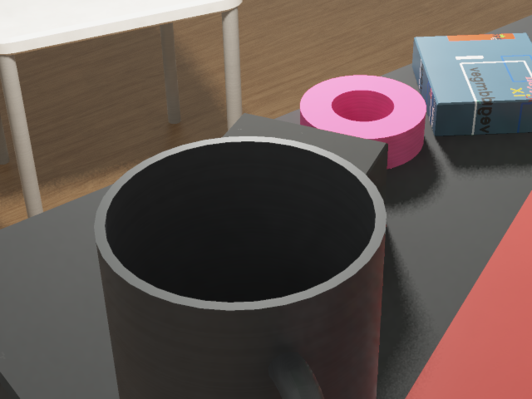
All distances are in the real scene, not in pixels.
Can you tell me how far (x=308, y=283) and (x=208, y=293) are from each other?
3.5 centimetres

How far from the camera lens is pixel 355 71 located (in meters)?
2.431

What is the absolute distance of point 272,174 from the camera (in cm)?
32.6

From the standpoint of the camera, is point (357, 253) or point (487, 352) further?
point (487, 352)

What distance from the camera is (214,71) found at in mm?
2444

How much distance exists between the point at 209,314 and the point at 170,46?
75.96 inches

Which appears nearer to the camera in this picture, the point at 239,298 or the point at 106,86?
the point at 239,298

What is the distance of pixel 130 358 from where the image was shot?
28.5 centimetres

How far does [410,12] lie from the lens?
268.7 centimetres

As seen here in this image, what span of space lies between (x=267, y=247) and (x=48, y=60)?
7.419 feet

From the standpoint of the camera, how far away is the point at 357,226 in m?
0.312

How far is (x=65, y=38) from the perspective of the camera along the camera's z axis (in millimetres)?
1618

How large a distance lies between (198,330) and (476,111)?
301 mm

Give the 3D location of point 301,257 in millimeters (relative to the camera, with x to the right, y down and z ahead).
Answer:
(12, 19, 341)

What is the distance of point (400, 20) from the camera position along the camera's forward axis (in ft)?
8.688

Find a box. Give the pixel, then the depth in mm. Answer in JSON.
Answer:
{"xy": [475, 83], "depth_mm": 536}

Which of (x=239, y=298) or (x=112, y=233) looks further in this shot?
(x=239, y=298)

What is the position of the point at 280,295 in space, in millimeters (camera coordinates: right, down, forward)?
(5, 33, 355)
